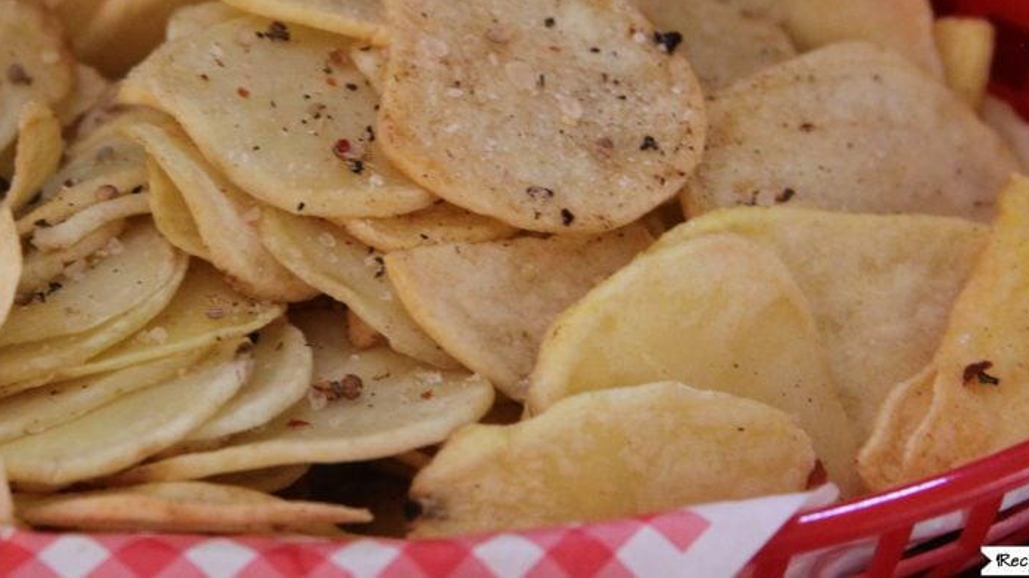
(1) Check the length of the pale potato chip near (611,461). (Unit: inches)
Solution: 1.9 inches.
